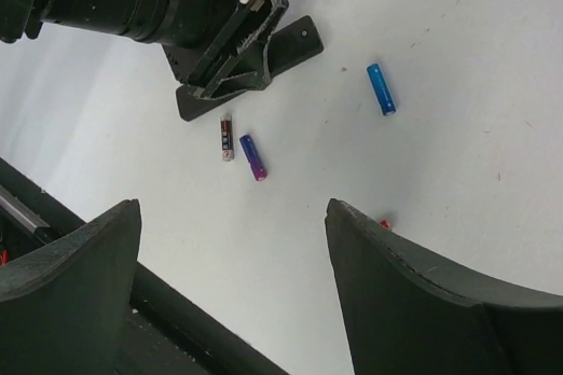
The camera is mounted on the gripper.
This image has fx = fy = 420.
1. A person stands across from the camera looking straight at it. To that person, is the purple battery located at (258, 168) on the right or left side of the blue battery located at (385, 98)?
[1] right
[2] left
[1]
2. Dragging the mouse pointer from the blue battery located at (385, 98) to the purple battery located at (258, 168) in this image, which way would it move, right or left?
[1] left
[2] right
[1]
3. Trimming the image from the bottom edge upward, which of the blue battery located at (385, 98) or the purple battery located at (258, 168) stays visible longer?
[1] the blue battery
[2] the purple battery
[1]
